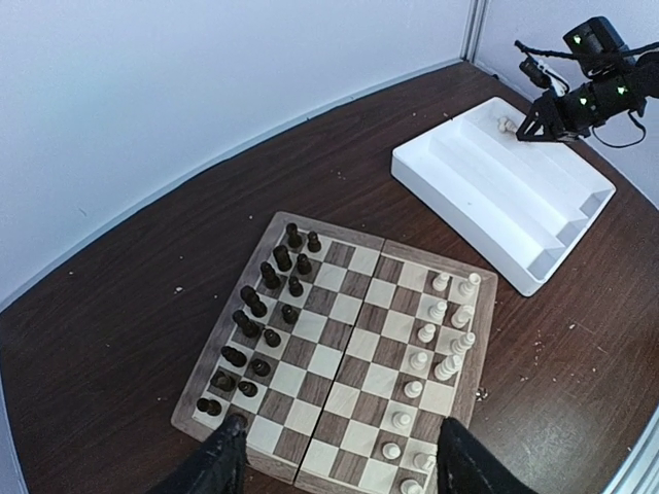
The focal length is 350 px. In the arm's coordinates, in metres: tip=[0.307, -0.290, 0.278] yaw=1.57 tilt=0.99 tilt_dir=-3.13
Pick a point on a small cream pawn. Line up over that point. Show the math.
Small cream pawn: pixel (389, 450)
Where the gripper would land: (349, 449)
Offset right in the image ≈ 0.038 m
Offset up in the image ≈ -0.002 m
Image right, in the arm's axes = (cos(yaw), sin(yaw)) = (cos(1.57), sin(1.57)) = (0.001, 1.000)
Image up, in the arm's axes = (-sin(yaw), cos(yaw)) = (-1.000, 0.001)
Move = offset right * image right + offset up * image up = 0.038 * (0.001, 1.000) + (-0.002) * (-1.000, 0.001) = (0.002, 0.038) m
New position = tip + move = (0.307, -0.290) + (0.002, 0.038) = (0.309, -0.252) m
Distance to move = sqrt(0.002^2 + 0.038^2) = 0.038 m
Lined up to begin with (within 0.02 m)? 0.038 >= 0.02, so no
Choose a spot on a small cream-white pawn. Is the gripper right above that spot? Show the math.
Small cream-white pawn: pixel (451, 364)
Where the gripper would land: (349, 449)
Offset right in the image ≈ 0.097 m
Offset up in the image ≈ 0.073 m
Image right, in the arm's axes = (cos(yaw), sin(yaw)) = (cos(1.57), sin(1.57)) = (0.001, 1.000)
Image up, in the arm's axes = (-sin(yaw), cos(yaw)) = (-1.000, 0.001)
Move = offset right * image right + offset up * image up = 0.097 * (0.001, 1.000) + 0.073 * (-1.000, 0.001) = (-0.073, 0.097) m
New position = tip + move = (0.307, -0.290) + (-0.073, 0.097) = (0.234, -0.193) m
Distance to move = sqrt((-0.073)^2 + 0.097^2) = 0.121 m
Lined up (within 0.02 m)? 0.121 >= 0.02, so no
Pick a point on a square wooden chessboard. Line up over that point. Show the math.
Square wooden chessboard: pixel (319, 414)
Where the gripper would land: (349, 449)
Offset right in the image ≈ -0.028 m
Offset up in the image ≈ 0.035 m
Image right, in the arm's axes = (cos(yaw), sin(yaw)) = (cos(1.57), sin(1.57)) = (0.001, 1.000)
Image up, in the arm's axes = (-sin(yaw), cos(yaw)) = (-1.000, 0.001)
Move = offset right * image right + offset up * image up = -0.028 * (0.001, 1.000) + 0.035 * (-1.000, 0.001) = (-0.035, -0.028) m
New position = tip + move = (0.307, -0.290) + (-0.035, -0.028) = (0.272, -0.318) m
Distance to move = sqrt((-0.035)^2 + (-0.028)^2) = 0.045 m
Lined up to begin with (within 0.02 m)? 0.045 >= 0.02, so no
